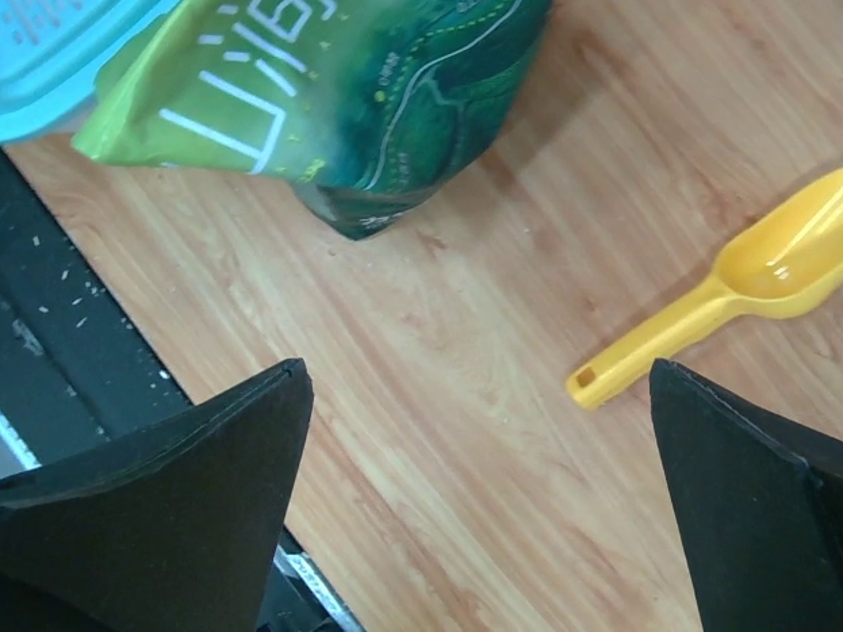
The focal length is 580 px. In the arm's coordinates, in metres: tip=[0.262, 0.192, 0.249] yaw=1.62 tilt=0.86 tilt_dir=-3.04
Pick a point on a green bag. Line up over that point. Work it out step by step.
Green bag: at (333, 87)
Where the gripper would land: (497, 323)
Offset right in the image ≈ -0.060 m
Offset up in the image ≈ 0.105 m
Image right, in the arm's axes = (cos(yaw), sin(yaw)) = (cos(1.62), sin(1.62)) = (-0.049, 0.999)
Image up, in the arm's axes = (-sin(yaw), cos(yaw)) = (-0.999, -0.049)
Move = offset right × image right + offset up × image up = -0.060 × (-0.049, 0.999) + 0.105 × (-0.999, -0.049) = (-0.102, -0.065) m
Goal = tip + move = (0.262, 0.192) + (-0.102, -0.065) = (0.160, 0.127) m
Distance to move = √((-0.102)² + (-0.065)²) = 0.121 m
Already lined up (within 0.02 m)? 0.121 ≥ 0.02, so no
